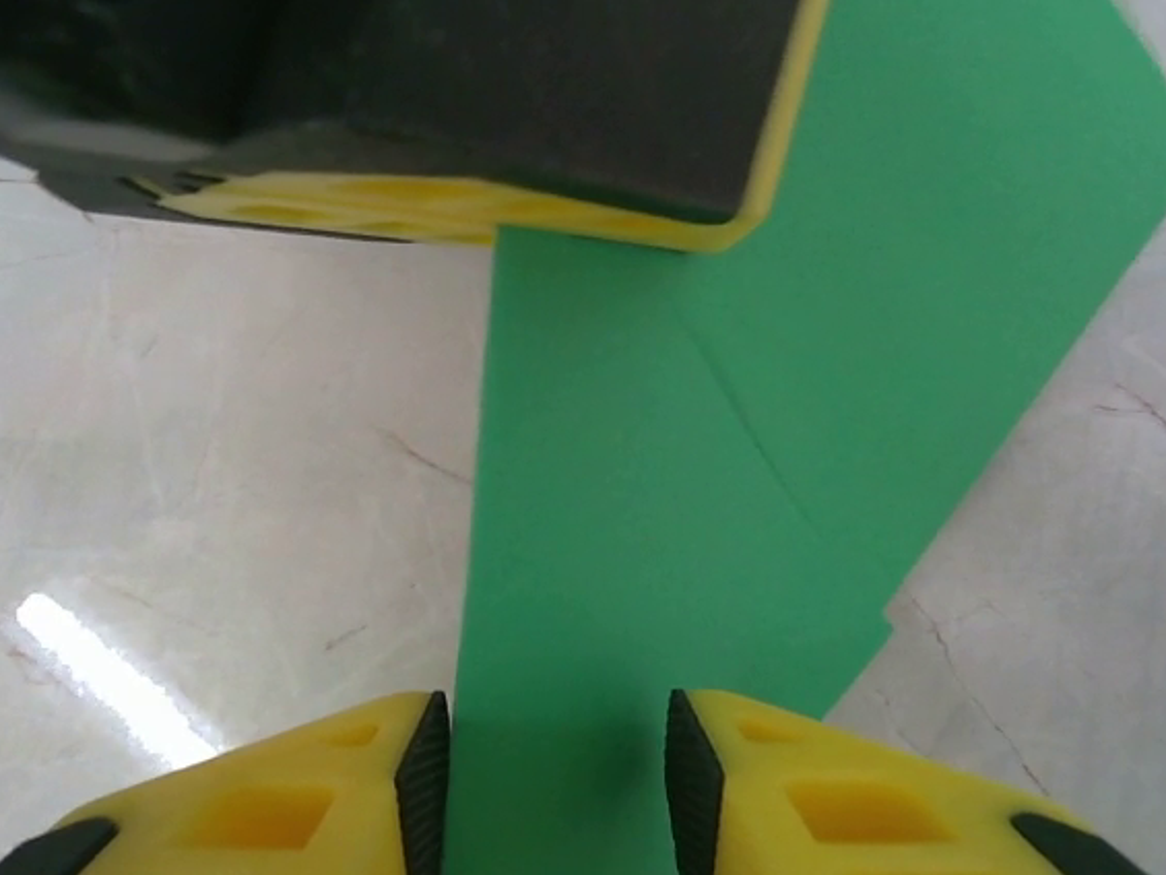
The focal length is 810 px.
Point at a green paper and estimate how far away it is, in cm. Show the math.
Pixel: (729, 444)
Edges: (499, 257), (926, 542)
Span in the image = √((926 - 499)² + (542 - 257)²) = 513 px
True span ≈ 8.1 cm
Depth = focal length × true span / span in the image = 810 × 8.1 / 513 = 12.8 cm
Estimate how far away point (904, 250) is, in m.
0.132
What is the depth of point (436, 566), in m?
0.128
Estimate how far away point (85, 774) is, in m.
0.124
